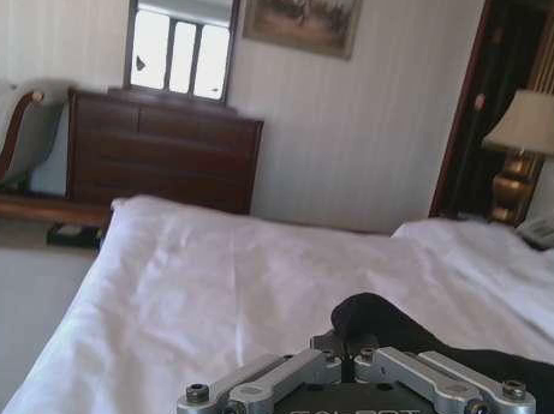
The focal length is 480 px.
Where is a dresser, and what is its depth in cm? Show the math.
Pixel: (137, 143)
Edge pixels: (69, 144), (256, 156)
Apparent size = √((256 - 69)² + (156 - 144)²) = 187 px
Actual size ≈ 112.1 cm
Distance = focal length · actual size / apparent size = 480 · 112.1 / 187 = 287.7 cm
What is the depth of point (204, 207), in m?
3.117
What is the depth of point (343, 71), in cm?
349.4
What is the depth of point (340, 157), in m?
3.686
